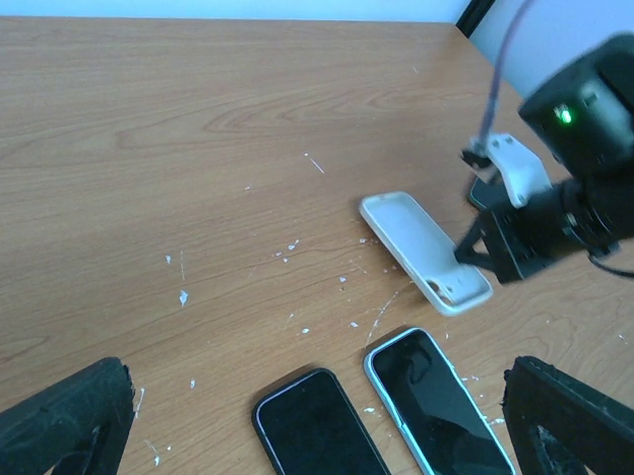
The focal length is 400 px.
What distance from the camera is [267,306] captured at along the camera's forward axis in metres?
0.353

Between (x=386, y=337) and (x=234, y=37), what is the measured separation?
0.443m

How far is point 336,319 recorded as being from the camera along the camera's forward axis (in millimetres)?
369

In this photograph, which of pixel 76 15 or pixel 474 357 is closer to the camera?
pixel 474 357

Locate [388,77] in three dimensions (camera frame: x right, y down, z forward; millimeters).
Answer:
(111, -248, 613)

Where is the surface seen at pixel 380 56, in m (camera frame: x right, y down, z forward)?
(0.103, -0.293, 0.640)

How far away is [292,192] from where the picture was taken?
43.0cm

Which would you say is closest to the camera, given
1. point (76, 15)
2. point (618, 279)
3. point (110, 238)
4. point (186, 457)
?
point (186, 457)

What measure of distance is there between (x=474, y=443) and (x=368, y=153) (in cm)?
33.4

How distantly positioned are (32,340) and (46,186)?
13.8 cm

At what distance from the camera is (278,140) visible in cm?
46.5

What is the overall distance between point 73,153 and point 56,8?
0.225 metres

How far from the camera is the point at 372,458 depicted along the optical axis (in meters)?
0.304

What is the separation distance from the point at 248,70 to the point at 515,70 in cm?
55.2

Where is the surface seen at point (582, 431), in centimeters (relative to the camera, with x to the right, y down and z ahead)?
(4.5, 3.3, 6.8)

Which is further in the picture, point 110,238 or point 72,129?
point 72,129

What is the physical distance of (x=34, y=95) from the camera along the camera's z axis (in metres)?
0.387

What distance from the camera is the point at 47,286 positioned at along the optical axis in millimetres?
301

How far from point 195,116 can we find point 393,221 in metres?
0.249

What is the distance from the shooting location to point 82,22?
46.0cm

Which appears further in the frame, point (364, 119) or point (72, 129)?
point (364, 119)

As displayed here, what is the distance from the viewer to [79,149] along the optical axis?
1.221 feet

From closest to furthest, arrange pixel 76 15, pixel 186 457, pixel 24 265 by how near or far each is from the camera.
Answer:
pixel 186 457, pixel 24 265, pixel 76 15
